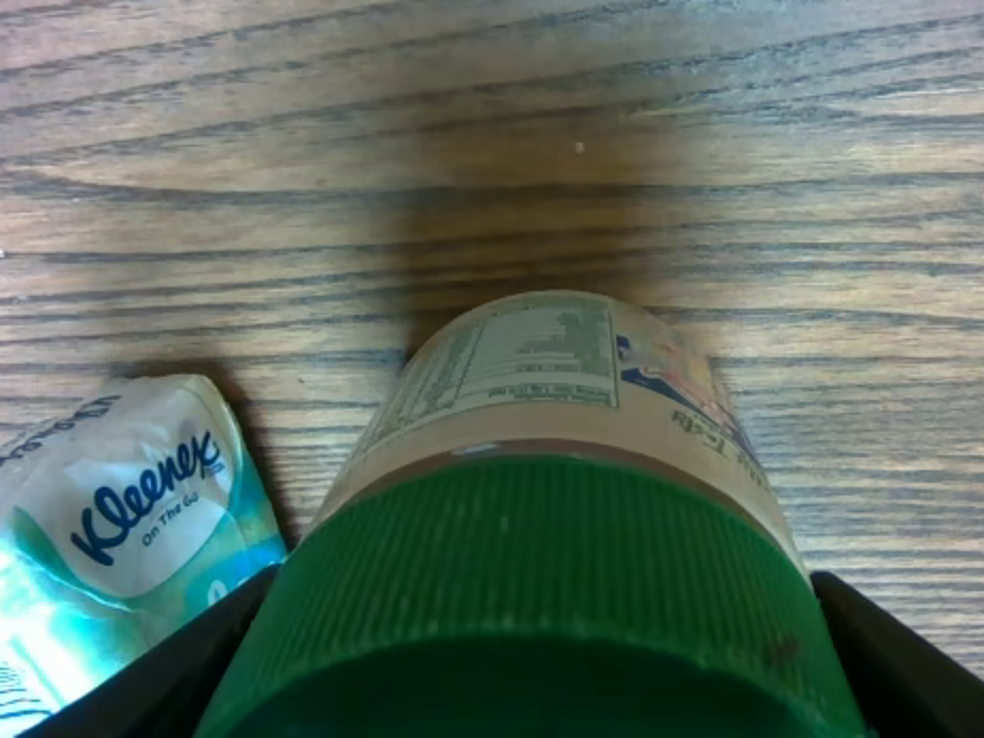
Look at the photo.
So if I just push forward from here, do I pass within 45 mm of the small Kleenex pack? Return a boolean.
false
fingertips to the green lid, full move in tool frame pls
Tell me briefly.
2 mm to the left, 28 mm up and 28 mm back in the gripper frame.
